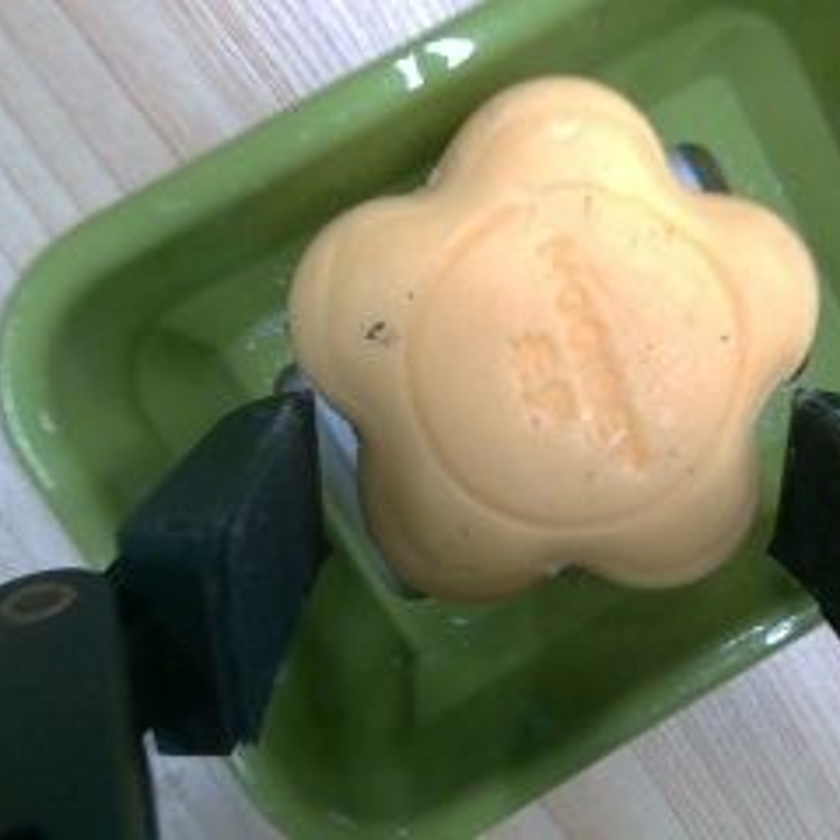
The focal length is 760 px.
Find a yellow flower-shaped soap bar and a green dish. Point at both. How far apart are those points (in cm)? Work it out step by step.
Yellow flower-shaped soap bar: pixel (554, 306), depth ≈ 6.8 cm
Green dish: pixel (453, 705), depth ≈ 11.4 cm
Difference across the image ≈ 5.5 cm
Depth difference = 11.4 - 6.8 = 4.6 cm
Total distance = sqrt(difference across the image^2 + depth difference^2) = sqrt(5.5^2 + 4.6^2) = 7.2 cm
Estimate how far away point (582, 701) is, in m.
0.096
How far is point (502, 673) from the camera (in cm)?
11.6
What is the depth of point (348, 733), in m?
0.107
